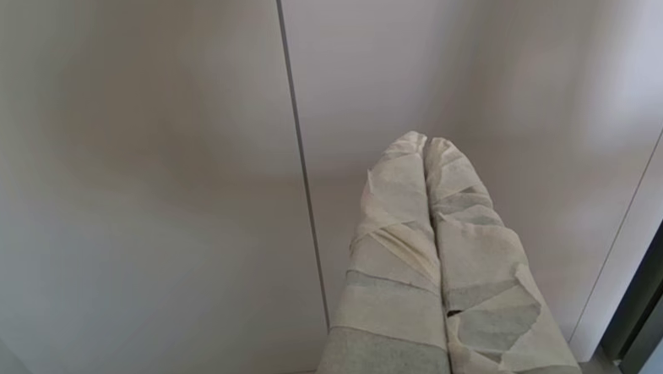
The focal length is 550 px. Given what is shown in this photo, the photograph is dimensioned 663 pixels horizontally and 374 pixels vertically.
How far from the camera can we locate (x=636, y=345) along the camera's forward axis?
1008mm

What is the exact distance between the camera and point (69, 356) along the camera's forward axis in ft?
2.98

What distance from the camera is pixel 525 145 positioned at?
0.68 m

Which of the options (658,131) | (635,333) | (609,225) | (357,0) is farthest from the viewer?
(635,333)

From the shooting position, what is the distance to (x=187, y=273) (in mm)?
798

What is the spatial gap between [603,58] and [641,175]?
22.9 centimetres

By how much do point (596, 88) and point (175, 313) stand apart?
2.184 ft

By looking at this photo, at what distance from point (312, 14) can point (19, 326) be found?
637 millimetres

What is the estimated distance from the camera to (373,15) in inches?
21.47

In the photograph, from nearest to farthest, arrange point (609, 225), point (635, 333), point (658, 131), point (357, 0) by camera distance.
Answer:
1. point (357, 0)
2. point (658, 131)
3. point (609, 225)
4. point (635, 333)

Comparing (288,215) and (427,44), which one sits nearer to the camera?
(427,44)

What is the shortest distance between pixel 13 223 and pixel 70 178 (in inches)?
4.20

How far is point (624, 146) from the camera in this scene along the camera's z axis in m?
0.70

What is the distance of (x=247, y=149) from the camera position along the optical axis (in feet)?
2.14

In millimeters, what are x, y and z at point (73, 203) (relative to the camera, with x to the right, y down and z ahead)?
(-303, 19, 683)

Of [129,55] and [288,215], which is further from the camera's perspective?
[288,215]

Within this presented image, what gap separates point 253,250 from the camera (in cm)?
77.8

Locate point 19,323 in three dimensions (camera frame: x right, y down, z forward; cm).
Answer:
(-44.6, 19.5, 83.3)

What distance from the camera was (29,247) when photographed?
2.381ft

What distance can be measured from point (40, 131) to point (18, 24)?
124mm

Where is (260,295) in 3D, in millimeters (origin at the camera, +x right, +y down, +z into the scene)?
(-107, 163, 855)

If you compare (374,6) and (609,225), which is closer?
(374,6)

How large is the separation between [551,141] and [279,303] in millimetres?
469
